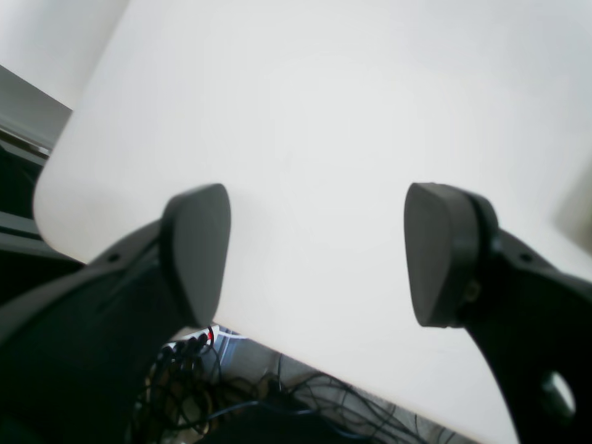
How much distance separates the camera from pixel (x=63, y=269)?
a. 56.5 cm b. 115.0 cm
b. 115.0 cm

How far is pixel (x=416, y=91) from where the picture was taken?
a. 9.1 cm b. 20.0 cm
b. 20.0 cm

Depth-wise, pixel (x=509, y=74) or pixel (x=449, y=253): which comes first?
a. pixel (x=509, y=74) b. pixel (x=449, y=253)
b. pixel (x=449, y=253)

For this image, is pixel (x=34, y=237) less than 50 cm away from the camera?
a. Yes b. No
b. No

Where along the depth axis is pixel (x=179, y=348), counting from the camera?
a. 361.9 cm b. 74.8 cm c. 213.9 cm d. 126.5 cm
b. 74.8 cm

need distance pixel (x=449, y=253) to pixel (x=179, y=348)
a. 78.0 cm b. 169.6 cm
a. 78.0 cm

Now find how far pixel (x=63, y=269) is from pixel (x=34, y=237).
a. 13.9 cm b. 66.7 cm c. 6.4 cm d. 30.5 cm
a. 13.9 cm

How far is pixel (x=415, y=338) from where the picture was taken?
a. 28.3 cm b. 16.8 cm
b. 16.8 cm

